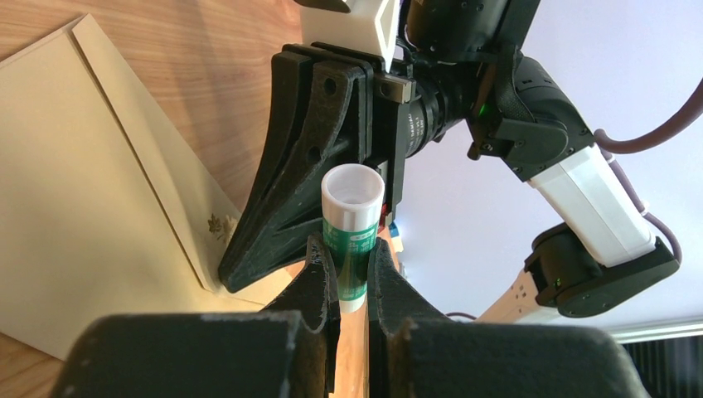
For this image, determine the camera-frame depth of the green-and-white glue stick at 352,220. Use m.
0.110 m

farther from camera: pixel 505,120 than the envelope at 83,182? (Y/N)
Y

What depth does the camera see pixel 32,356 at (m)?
0.102 m

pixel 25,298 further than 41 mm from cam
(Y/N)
Y

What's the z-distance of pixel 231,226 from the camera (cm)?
21.2 cm

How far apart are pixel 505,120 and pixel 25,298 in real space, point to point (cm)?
24.0 cm

